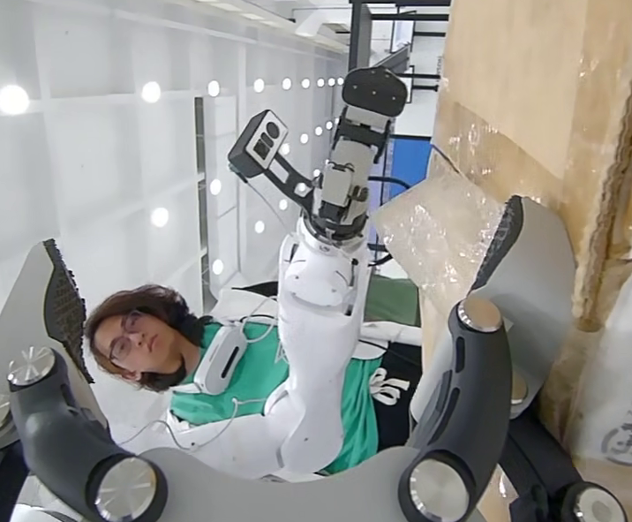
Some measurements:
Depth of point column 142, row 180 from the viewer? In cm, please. 446.3 centimeters
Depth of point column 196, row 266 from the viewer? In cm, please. 532.0 centimeters
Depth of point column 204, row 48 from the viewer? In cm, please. 484.2 centimeters
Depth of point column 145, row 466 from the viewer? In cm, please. 6.4 centimeters
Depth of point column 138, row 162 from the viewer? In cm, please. 436.6 centimeters
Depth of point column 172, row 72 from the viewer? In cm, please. 453.5 centimeters
